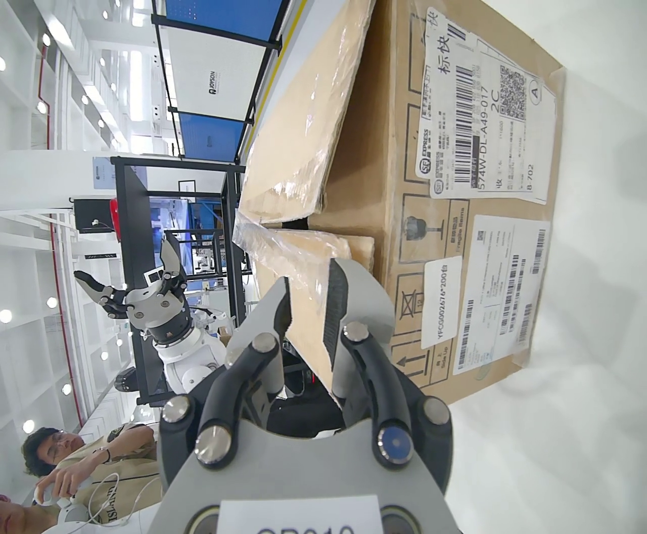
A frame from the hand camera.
- What distance is there between the spot at pixel (496, 42) and the spot at pixel (463, 51)? (Unit: centimetres)
- 3.0 cm
- What distance is there between the spot at pixel (299, 504) and the spot at pixel (55, 233)? (Unit: centimetres)
- 591.4 cm
- What distance is there between the spot at pixel (584, 334) and the spot at pixel (375, 263)? (Unit: centimetres)
- 17.4 cm
- is the spot at pixel (584, 334) closer than 9 cm to the camera
(yes/no)
- no
- Which is the far one, the spot at pixel (299, 504) or the spot at pixel (463, 51)?
- the spot at pixel (463, 51)
- Which is the far one, the spot at pixel (63, 248) or the spot at pixel (496, 42)?
- the spot at pixel (63, 248)
- Is the camera closer to the spot at pixel (55, 233) than to the spot at pixel (375, 263)? (yes/no)
- no
